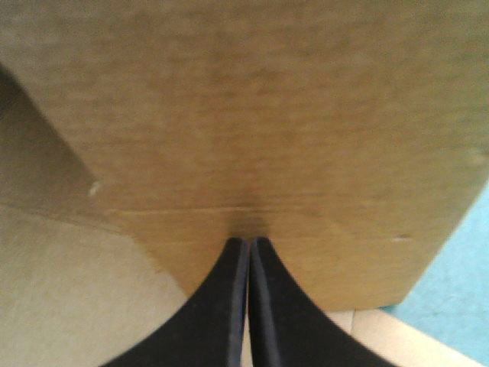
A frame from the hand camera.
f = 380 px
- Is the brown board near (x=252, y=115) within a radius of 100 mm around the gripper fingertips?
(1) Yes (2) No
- 1
